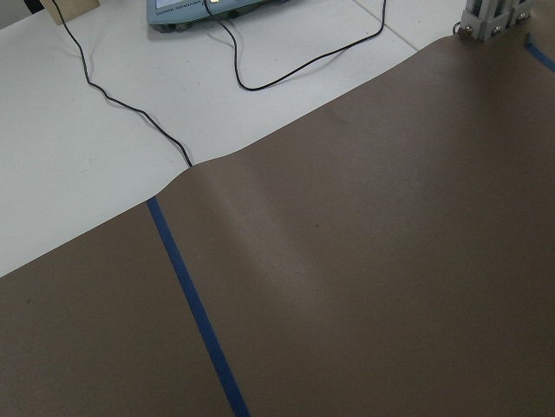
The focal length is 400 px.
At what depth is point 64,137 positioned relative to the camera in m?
0.62

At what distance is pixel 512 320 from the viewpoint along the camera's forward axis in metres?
0.28

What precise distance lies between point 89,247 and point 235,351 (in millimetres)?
177

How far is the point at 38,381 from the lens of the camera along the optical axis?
1.047 ft

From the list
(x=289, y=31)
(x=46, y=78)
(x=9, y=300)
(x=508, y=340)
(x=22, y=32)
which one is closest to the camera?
(x=508, y=340)

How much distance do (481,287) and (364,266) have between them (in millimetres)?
85

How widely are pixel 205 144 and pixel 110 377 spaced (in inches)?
13.16

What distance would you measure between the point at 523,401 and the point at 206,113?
50.0 centimetres

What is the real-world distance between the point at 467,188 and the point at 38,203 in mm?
537

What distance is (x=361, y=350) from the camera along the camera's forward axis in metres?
0.29

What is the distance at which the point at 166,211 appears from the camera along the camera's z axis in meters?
0.38

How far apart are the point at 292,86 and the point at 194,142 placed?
0.16m

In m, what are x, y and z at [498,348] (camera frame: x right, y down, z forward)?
(0.148, 0.093, 0.271)

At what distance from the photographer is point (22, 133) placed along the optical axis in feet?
2.10

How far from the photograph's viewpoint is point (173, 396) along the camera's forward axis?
29.4 cm

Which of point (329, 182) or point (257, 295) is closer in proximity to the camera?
point (257, 295)

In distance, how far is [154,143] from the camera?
0.58 metres

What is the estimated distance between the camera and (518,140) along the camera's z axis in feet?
1.15

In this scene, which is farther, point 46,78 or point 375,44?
point 46,78

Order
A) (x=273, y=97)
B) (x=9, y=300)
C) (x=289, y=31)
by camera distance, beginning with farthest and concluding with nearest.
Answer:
1. (x=289, y=31)
2. (x=273, y=97)
3. (x=9, y=300)

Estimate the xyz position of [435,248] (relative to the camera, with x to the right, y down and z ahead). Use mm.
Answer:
(123, 30, 315)

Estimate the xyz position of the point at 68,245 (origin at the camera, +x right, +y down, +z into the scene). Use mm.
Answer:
(-199, 33, 383)

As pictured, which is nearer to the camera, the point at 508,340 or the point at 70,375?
the point at 508,340
